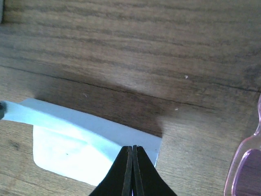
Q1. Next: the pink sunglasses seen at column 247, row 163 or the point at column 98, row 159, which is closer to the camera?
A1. pink sunglasses seen at column 247, row 163

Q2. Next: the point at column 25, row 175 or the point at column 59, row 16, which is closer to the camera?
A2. point at column 59, row 16

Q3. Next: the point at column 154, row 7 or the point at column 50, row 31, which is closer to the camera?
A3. point at column 154, row 7

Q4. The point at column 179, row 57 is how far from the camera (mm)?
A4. 124

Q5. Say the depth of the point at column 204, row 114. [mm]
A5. 129

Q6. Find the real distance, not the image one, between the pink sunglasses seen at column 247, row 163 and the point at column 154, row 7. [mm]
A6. 145

